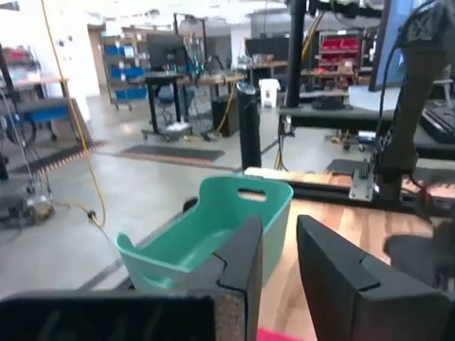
> What move in the plane perpendicular to the gripper's axis makes the tool tip face the teal plastic bin near 159,263 head-on, in centimeters?
Left by 11.6 cm and down by 16.0 cm.
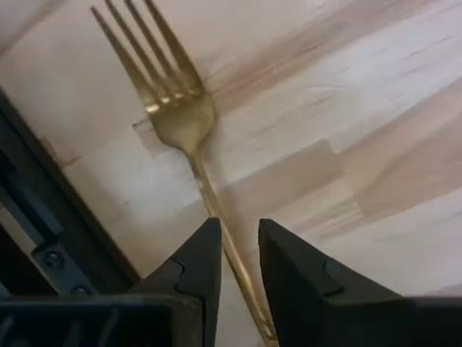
> What move in the plane perpendicular to the gripper's axis makes the tool tip face the gold fork near 175,97 head-on, in centimeters?
Left by 2.5 cm and up by 4.2 cm.
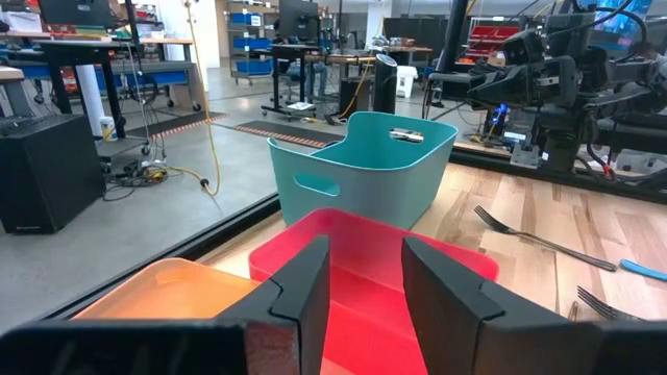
> What move in the plane perpendicular to the gripper's axis makes the tool tip face the orange bin near 179,290 head-on, in centimeters?
Left by 13.4 cm and down by 10.8 cm.
